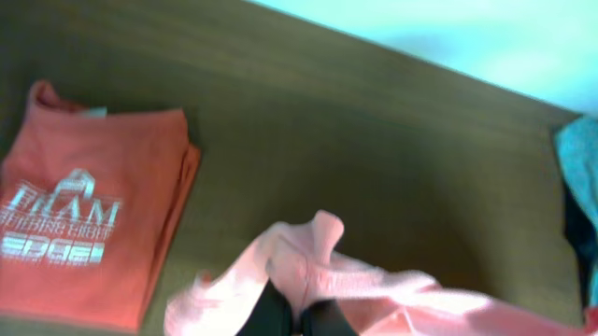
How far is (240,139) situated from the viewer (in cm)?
44.0

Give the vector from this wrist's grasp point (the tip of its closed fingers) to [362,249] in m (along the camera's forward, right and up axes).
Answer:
(0.362, 0.095, -0.088)

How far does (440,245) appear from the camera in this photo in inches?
19.95

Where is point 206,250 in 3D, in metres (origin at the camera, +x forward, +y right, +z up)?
(0.385, -0.118, -0.104)

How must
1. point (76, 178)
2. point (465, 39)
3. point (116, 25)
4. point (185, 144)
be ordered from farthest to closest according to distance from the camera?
point (465, 39) → point (116, 25) → point (185, 144) → point (76, 178)

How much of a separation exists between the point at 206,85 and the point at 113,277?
0.905 ft

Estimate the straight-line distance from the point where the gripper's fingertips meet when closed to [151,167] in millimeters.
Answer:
321

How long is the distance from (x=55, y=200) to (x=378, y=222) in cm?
41.8

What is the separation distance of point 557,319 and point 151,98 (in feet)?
2.562

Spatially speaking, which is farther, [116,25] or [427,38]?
[427,38]

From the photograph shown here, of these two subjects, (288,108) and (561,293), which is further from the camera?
(561,293)

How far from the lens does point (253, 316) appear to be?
6.2 cm

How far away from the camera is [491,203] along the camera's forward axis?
0.571m

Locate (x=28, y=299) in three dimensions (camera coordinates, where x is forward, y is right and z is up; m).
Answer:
(0.287, -0.258, -0.124)

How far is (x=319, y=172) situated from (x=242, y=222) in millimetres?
139

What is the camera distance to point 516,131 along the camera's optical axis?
0.651 m

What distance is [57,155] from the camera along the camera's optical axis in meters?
0.323

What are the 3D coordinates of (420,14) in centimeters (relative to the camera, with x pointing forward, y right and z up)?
(50.7, 20.4, 26.0)

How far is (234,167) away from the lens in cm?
42.6

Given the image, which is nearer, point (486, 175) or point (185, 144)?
point (185, 144)

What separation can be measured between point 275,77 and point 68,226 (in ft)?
1.103

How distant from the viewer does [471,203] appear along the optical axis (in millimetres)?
554

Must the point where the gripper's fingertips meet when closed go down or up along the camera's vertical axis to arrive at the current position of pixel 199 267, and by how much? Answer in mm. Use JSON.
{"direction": "down", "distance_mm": 89}

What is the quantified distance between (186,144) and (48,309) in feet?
0.721

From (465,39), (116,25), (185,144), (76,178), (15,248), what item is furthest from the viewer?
(465,39)

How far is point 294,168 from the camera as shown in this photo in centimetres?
45.6

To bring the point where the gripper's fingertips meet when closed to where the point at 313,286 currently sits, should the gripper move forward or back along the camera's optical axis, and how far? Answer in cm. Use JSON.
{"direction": "back", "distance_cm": 2.1}
